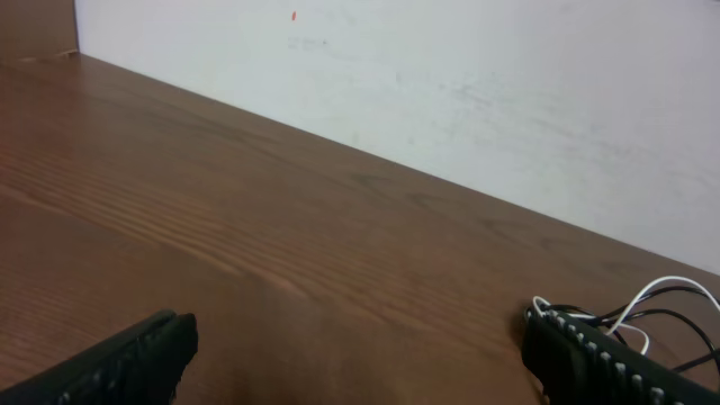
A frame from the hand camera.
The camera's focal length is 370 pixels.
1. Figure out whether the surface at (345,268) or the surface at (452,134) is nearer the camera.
the surface at (345,268)
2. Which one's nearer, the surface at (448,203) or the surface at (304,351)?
the surface at (304,351)
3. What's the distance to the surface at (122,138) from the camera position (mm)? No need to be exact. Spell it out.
four hundred thirty millimetres
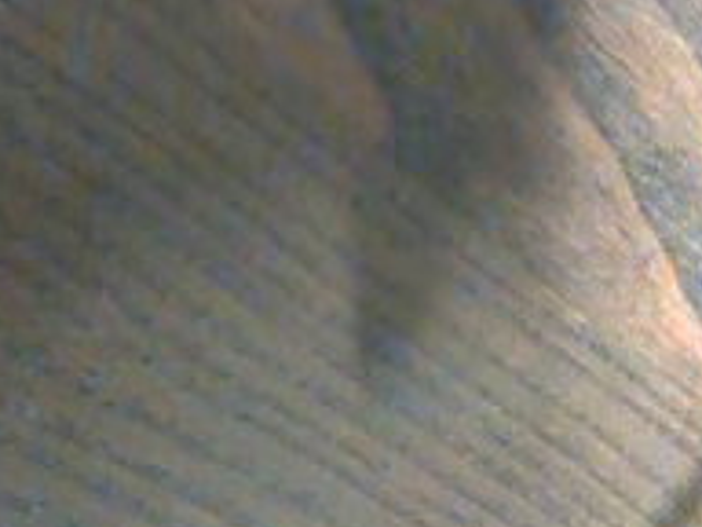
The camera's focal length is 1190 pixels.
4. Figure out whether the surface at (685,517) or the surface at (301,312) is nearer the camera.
the surface at (301,312)
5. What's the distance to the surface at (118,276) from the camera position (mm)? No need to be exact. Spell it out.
one hundred six millimetres
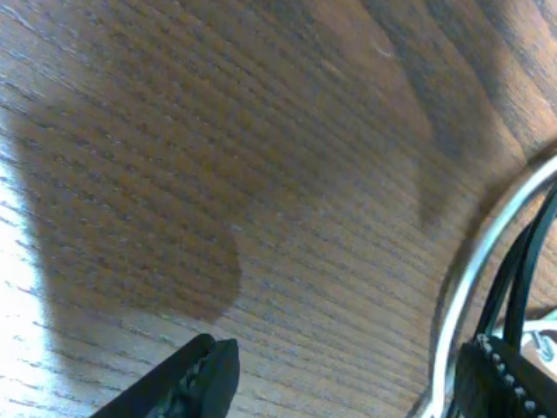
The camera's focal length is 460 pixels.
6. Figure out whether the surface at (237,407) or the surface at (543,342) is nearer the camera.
the surface at (237,407)
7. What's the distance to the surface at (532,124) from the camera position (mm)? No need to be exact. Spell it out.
one hundred eighteen millimetres
